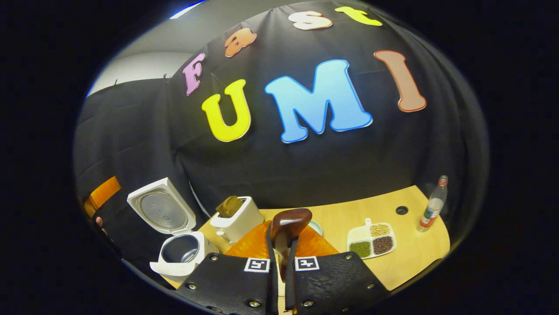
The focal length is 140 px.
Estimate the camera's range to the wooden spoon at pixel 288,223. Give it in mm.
86

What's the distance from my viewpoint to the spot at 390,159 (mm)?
403

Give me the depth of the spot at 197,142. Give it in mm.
700

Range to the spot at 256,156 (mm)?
612

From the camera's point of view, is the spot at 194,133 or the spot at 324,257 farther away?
spot at 194,133

